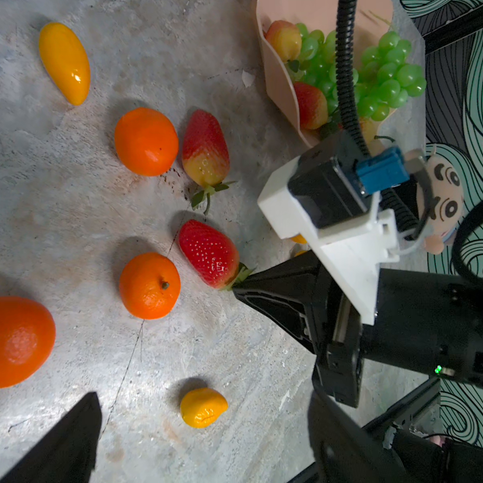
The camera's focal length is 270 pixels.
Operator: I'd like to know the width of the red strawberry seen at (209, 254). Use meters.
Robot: 0.036 m
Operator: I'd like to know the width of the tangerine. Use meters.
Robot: 0.041 m
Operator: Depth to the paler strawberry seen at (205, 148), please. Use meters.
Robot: 0.199 m
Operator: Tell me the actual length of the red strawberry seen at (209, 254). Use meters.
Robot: 0.061 m
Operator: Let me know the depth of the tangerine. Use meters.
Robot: 0.172 m
